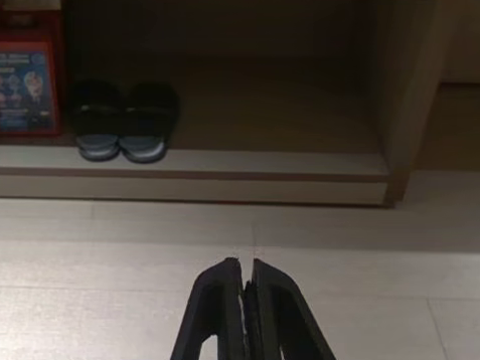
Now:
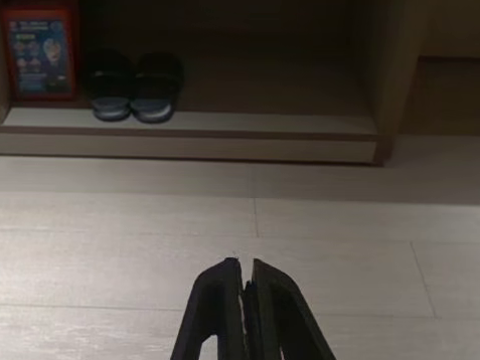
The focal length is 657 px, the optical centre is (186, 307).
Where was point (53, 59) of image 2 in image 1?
[35, 94]
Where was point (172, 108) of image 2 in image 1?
[165, 145]
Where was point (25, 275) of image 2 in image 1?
[2, 341]
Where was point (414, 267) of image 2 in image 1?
[431, 329]
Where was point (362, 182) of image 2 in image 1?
[372, 227]
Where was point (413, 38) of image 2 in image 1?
[429, 75]
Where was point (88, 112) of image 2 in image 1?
[73, 150]
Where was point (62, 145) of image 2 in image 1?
[45, 187]
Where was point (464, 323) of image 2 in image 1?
out of view
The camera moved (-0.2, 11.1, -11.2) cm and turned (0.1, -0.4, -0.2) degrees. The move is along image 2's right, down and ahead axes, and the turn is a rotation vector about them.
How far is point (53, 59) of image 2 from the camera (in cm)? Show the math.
Same point in image 1: (35, 94)
Lens distortion: small
With the camera's turn undone = (35, 94) rotated by (-0.1, 0.4, 0.2) degrees = (41, 95)
Disparity in y = 95 - 59 = 36 px
Pixels from centre = 95 - 307 = -212 px
Depth = (focal length * move down - pixels from centre * move ahead) / disparity = (657 * 11.1 - (-212) * (-11.2)) / 36 = (7292.7 - 2374.4) / 36 = 4918.3 / 36 = 136.6 cm
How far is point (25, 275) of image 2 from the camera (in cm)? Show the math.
Same point in image 1: (2, 341)
Lens distortion: small
With the camera's turn undone = (2, 341) rotated by (-0.1, 0.4, 0.2) degrees = (7, 341)
Disparity in y = 341 - 275 = 66 px
Pixels from centre = 341 - 307 = 34 px
Depth = (focal length * move down - pixels from centre * move ahead) / disparity = (657 * 11.1 - 34 * (-11.2)) / 66 = (7292.7 - (-380.8)) / 66 = 7673.5 / 66 = 116.3 cm
